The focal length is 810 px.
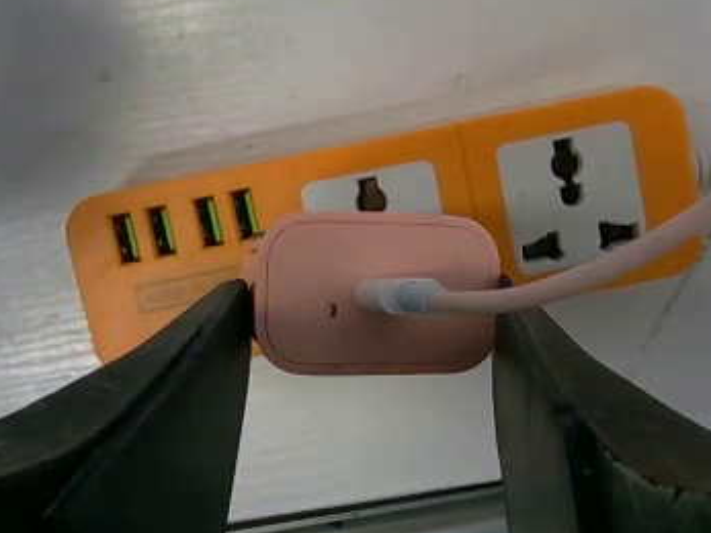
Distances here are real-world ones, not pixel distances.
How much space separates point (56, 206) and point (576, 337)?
15.7 cm

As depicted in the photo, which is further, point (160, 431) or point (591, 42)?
point (591, 42)

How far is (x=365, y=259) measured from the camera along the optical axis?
0.456 feet

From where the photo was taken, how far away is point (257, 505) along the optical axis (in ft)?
0.83

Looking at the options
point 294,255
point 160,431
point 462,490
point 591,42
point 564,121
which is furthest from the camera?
point 462,490

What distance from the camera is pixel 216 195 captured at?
0.670 ft

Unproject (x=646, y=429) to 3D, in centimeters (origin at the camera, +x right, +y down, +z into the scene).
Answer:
(3.0, 1.7, 8.3)

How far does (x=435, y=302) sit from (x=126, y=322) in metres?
0.11

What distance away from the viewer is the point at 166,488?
0.317 feet

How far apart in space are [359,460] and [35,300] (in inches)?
4.23

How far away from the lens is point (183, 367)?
0.11 meters

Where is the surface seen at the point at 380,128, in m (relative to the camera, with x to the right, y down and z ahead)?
(0.007, -0.040, 0.228)

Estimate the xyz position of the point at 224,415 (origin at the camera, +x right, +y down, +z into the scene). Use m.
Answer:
(-0.020, 0.022, 0.124)

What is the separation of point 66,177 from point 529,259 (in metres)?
0.13

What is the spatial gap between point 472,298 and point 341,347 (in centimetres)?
2.5

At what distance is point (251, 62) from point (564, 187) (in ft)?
0.31

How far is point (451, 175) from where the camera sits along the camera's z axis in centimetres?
19.9

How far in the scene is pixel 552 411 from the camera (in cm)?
8.9

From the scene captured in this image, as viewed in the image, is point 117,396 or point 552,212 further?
point 552,212

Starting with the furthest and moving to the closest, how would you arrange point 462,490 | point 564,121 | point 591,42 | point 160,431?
point 462,490, point 591,42, point 564,121, point 160,431

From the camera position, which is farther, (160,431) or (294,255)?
(294,255)

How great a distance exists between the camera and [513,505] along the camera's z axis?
4.63 inches

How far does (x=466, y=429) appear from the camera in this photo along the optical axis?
24.4 cm
